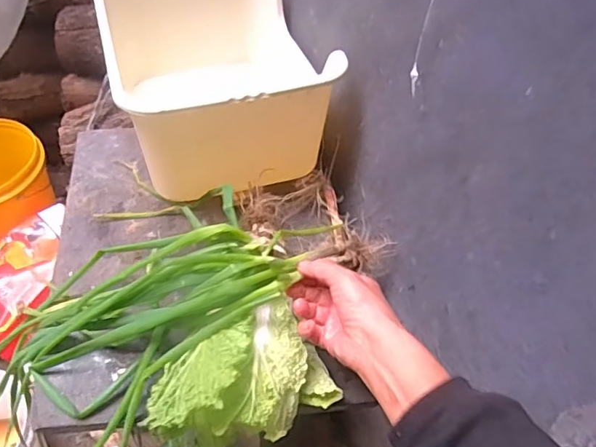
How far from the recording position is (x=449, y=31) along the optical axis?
49.6 centimetres

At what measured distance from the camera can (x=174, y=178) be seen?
26.62 inches

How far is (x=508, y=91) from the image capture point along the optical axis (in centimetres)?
44.1

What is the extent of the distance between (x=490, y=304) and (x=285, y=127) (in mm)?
321

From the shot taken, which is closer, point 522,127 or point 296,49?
point 522,127

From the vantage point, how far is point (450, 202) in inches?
21.41

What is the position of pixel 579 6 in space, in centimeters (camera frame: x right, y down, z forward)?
(18.3, -14.2, 37.2)

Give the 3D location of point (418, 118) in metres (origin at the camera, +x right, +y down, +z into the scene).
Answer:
(0.122, -0.109, 0.564)

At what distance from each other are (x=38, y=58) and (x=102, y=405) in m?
1.010

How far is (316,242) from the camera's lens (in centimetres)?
66.6

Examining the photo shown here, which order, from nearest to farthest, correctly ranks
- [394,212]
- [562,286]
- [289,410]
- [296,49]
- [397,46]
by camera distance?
[562,286] < [289,410] < [397,46] < [394,212] < [296,49]

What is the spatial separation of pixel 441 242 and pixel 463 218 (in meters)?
0.048

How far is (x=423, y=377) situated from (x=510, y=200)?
0.170 metres

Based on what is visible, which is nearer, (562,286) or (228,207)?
(562,286)

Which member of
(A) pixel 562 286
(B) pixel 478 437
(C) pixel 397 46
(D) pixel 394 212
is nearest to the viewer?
(B) pixel 478 437

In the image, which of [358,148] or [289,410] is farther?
[358,148]

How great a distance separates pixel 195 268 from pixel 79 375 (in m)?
0.180

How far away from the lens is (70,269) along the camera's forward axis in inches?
24.40

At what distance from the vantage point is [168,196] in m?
0.696

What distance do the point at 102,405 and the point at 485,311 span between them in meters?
0.397

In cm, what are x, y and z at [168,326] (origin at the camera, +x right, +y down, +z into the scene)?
(-13.8, 10.9, 52.5)

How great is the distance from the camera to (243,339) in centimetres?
47.2

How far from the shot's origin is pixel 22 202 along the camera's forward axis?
0.986 metres
